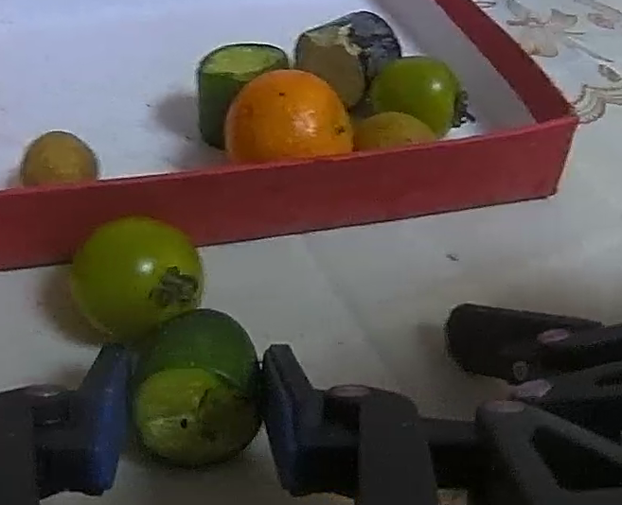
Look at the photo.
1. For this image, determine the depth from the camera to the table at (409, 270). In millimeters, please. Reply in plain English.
By my estimate, the table at (409, 270) is 218 mm from the camera.
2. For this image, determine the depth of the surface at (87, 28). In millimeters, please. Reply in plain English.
By my estimate, the surface at (87, 28) is 313 mm from the camera.
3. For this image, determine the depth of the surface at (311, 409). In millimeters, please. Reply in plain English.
By my estimate, the surface at (311, 409) is 113 mm from the camera.
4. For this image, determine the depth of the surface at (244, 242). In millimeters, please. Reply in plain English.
By my estimate, the surface at (244, 242) is 219 mm from the camera.
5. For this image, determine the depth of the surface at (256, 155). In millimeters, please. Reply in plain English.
By my estimate, the surface at (256, 155) is 208 mm from the camera.
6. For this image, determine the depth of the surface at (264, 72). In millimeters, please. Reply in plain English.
By my estimate, the surface at (264, 72) is 234 mm from the camera.
